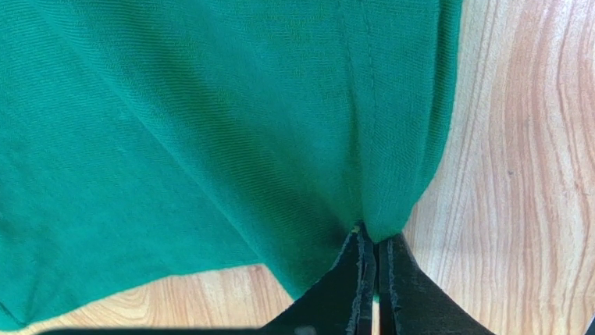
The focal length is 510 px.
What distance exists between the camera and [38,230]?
0.174 meters

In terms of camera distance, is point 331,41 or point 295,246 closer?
point 331,41

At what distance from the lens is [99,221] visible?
0.540ft

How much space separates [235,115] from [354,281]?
0.177 feet

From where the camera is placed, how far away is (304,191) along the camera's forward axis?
14.0cm

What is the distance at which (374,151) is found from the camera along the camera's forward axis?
12.4 cm

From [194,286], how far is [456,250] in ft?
0.307

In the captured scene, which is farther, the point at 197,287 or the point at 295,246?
the point at 197,287

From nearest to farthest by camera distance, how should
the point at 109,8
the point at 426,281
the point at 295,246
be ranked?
the point at 426,281
the point at 109,8
the point at 295,246

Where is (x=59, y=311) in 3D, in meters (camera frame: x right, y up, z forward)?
(-0.085, -0.053, 0.200)

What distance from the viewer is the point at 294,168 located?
0.447 feet

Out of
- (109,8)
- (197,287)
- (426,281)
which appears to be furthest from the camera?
(197,287)

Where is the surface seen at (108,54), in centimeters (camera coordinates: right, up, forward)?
(-4.2, 2.6, 12.3)

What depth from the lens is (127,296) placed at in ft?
0.652

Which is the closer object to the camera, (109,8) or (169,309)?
(109,8)

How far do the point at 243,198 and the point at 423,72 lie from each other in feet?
0.199

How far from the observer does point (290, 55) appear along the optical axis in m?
0.116

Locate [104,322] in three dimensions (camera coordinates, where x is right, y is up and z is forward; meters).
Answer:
(-0.075, -0.061, 0.214)

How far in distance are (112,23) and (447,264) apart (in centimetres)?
11.1

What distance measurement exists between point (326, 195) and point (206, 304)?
7.8 centimetres

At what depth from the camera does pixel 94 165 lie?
0.150 metres

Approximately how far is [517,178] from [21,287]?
16.9cm

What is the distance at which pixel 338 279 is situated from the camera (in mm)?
101
